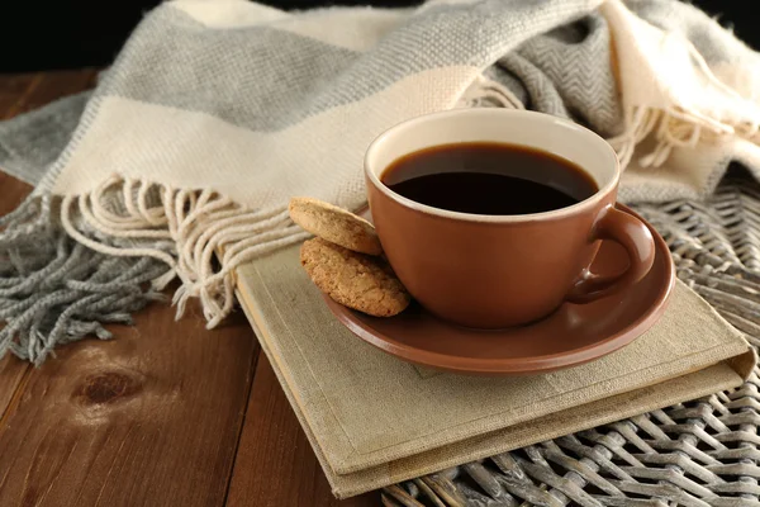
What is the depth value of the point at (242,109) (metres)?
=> ~0.717 metres
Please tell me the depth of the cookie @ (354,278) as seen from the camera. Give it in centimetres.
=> ~50.3 centimetres
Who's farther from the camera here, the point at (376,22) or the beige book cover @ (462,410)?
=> the point at (376,22)
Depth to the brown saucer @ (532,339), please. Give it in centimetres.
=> ~49.4 centimetres
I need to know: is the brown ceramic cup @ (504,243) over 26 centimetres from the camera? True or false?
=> true
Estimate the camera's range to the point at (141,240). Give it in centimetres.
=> ~64.8 centimetres
